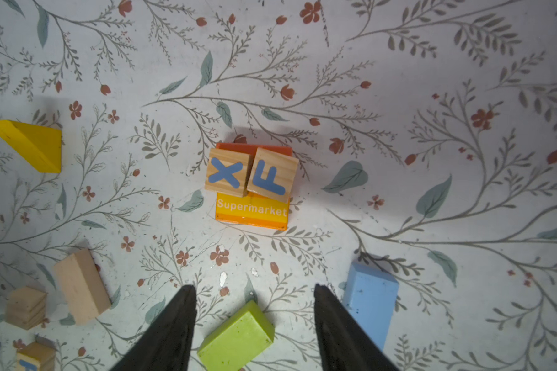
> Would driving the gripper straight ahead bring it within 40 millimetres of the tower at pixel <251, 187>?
Yes.
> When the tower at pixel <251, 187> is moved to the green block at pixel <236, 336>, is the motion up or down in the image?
down
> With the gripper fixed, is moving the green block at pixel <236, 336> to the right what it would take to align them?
Yes.
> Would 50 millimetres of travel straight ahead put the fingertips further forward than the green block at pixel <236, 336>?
Yes.
